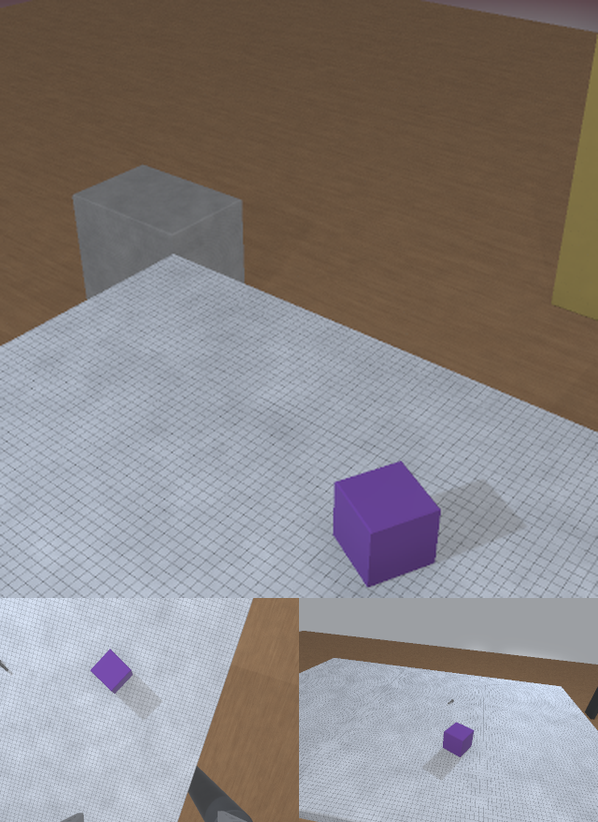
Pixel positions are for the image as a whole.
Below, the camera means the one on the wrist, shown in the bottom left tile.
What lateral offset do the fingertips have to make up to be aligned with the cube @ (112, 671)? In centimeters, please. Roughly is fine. 7 centimeters left, more or less.
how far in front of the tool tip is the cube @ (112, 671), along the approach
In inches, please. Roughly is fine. 11 inches in the pointing direction.
